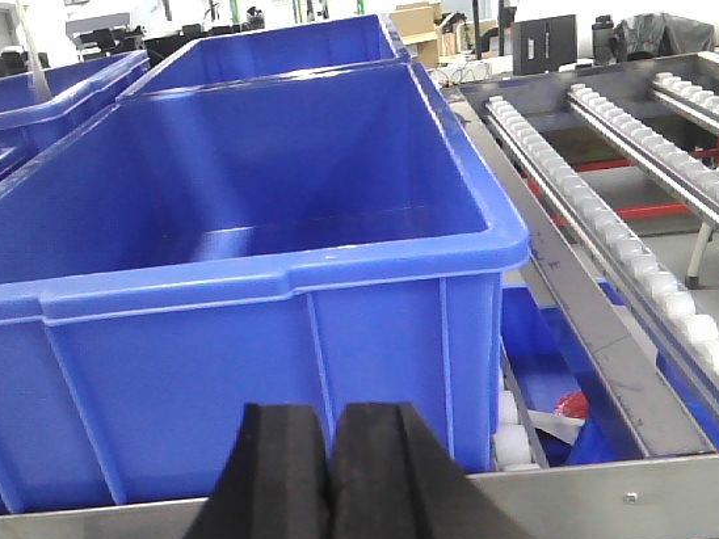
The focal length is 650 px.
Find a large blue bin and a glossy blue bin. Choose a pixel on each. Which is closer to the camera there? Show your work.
Large blue bin: at (85, 361), depth ~ 35.0 cm
Glossy blue bin: at (365, 39), depth ~ 111.9 cm
Compare the depths: 35.0 < 111.9
Closer to the camera: large blue bin
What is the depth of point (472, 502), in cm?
8.5
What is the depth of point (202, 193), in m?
0.78
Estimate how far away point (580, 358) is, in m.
0.48
